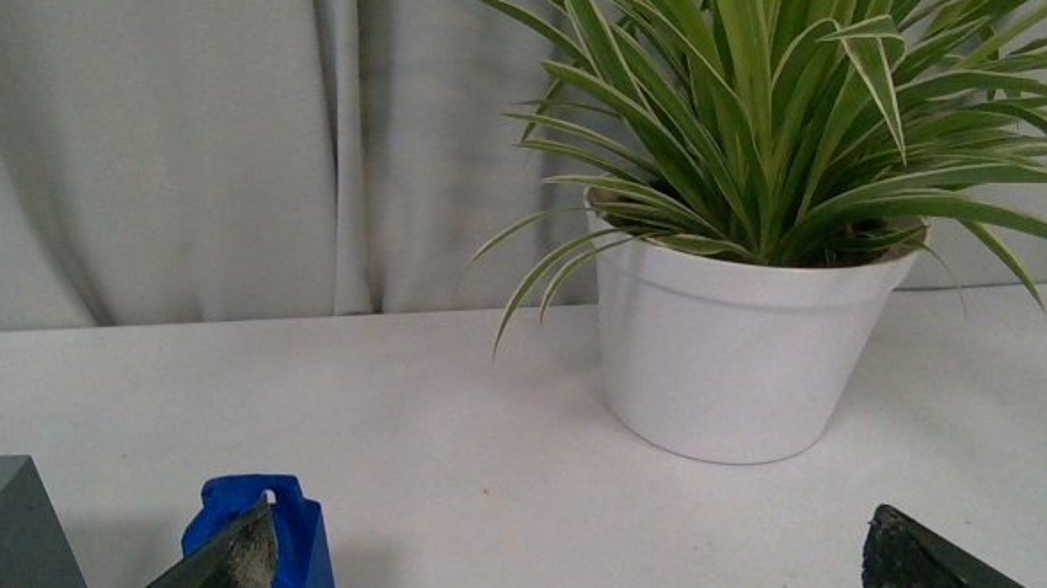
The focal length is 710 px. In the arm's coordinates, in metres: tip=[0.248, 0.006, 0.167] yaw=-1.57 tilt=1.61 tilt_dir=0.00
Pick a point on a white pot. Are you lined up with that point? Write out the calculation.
White pot: at (738, 345)
Going straight down, the gripper lands: below the picture
Gap right in the picture ≈ 0.112 m
Gap up in the picture ≈ 0.245 m
Picture right, in the arm's axes = (cos(yaw), sin(yaw)) = (cos(-1.57), sin(-1.57)) = (0.001, -1.000)
Picture up, in the arm's axes = (-sin(yaw), cos(yaw)) = (1.000, 0.001)
Move = gap right × picture right + gap up × picture up = 0.112 × (0.001, -1.000) + 0.245 × (1.000, 0.001) = (0.245, -0.112) m
Target = tip + move = (0.248, 0.006) + (0.245, -0.112) = (0.493, -0.106) m
Distance to move = √(0.245² + (-0.112)²) = 0.269 m
Lined up (within 0.02 m)? 0.269 ≥ 0.02, so no
